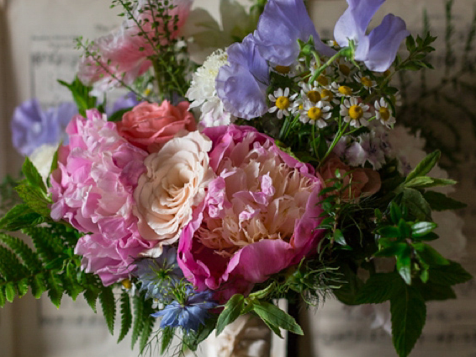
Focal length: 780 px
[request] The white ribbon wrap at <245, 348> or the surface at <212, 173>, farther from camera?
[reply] The white ribbon wrap at <245, 348>
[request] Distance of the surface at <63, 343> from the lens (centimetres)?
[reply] Approximately 62.0 centimetres
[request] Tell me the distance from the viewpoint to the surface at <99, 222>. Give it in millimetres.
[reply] Approximately 411 millimetres
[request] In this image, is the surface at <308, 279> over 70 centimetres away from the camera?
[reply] No
